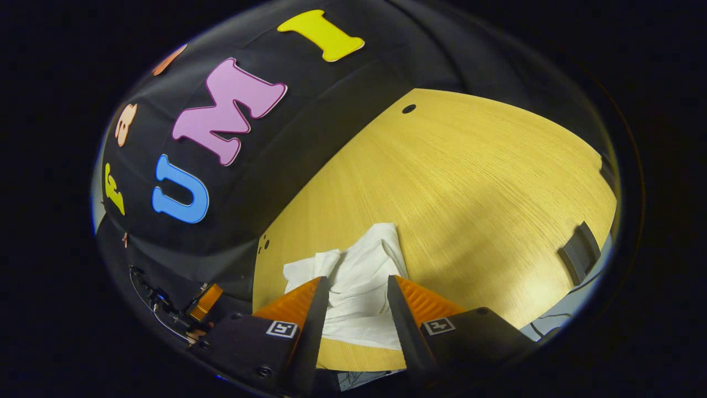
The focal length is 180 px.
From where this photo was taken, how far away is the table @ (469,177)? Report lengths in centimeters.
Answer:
24.5 cm
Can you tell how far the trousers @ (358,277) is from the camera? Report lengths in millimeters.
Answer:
249 mm
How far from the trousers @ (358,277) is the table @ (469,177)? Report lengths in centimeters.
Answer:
25.3 cm
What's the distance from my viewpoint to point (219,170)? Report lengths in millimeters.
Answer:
488 mm
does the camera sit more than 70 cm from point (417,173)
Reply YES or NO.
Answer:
NO
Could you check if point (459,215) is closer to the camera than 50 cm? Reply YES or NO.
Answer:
YES
